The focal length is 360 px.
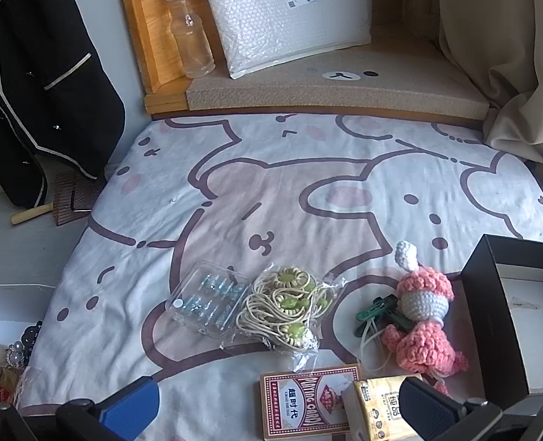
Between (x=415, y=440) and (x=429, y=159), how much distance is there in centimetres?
41.7

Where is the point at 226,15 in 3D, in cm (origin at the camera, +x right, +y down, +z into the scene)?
(-7.4, -34.8, 54.3)

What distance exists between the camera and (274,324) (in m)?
0.33

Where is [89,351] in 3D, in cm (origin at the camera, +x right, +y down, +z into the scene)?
(-18.9, 12.6, 33.1)

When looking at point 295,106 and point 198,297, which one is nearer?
point 198,297

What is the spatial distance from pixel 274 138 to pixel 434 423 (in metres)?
0.53

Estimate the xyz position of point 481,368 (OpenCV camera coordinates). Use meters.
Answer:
(0.205, 0.134, 0.295)

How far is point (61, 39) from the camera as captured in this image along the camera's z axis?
17.72 inches

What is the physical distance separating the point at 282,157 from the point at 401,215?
19.5 centimetres

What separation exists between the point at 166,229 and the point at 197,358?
18.6 centimetres

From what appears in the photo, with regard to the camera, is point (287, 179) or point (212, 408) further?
point (287, 179)

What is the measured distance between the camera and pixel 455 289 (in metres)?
0.36

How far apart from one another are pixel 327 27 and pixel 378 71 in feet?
0.48

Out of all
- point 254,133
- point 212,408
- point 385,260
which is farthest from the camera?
point 254,133

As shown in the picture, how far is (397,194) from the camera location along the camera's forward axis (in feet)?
1.57

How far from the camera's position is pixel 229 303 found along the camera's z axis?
0.37m

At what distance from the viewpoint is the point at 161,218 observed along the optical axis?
1.533 ft

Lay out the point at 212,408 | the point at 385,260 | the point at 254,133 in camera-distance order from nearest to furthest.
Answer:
1. the point at 212,408
2. the point at 385,260
3. the point at 254,133

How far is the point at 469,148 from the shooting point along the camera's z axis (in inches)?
22.13

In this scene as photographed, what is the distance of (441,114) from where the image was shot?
60.0 centimetres

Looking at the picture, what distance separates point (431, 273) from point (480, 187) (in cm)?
26.2

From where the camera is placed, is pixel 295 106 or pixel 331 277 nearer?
pixel 331 277

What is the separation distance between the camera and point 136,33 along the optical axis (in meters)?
0.52
